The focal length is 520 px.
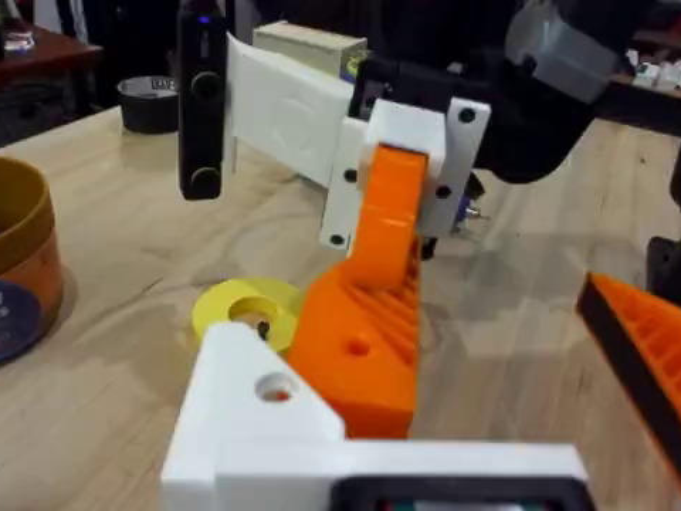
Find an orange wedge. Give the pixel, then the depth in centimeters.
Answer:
(663,354), 17.8 centimeters

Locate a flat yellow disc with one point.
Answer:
(246,308)

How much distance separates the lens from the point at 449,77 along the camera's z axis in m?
0.245

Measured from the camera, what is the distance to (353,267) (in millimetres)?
180

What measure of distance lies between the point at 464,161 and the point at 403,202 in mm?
81

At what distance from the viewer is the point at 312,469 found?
97 mm

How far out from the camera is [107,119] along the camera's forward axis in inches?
27.36

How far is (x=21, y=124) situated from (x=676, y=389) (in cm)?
333.6

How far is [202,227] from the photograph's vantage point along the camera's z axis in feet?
1.658

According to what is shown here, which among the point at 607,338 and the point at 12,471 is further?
the point at 12,471

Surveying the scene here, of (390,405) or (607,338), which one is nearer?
(390,405)

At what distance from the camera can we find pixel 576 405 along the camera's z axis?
36.2 cm

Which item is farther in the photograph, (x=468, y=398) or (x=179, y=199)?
(x=179, y=199)

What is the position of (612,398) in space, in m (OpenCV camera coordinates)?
(0.196, 0.103, 0.371)

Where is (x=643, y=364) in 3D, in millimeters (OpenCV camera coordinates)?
(107, 38, 181)

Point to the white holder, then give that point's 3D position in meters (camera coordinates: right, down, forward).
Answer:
[261, 412], at (-0.019, 0.037, 0.123)

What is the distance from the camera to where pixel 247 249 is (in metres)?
0.482

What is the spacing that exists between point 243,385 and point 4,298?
26.3cm

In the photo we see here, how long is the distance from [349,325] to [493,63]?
211 millimetres

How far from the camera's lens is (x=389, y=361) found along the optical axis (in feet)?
0.508
